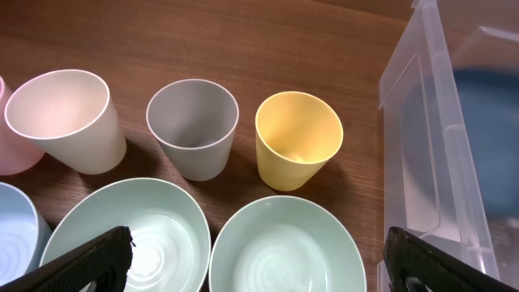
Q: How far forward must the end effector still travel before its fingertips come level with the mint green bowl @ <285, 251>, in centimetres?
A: Roughly 11.0 cm ahead of the tips.
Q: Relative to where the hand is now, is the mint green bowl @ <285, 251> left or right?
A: My answer: right.
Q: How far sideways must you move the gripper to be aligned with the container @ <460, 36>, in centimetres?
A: Something like 25.2 cm right.
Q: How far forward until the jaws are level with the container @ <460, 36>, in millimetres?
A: Around 286 mm forward.
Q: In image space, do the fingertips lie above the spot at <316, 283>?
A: Yes.
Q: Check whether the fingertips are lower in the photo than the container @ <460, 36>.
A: Yes.
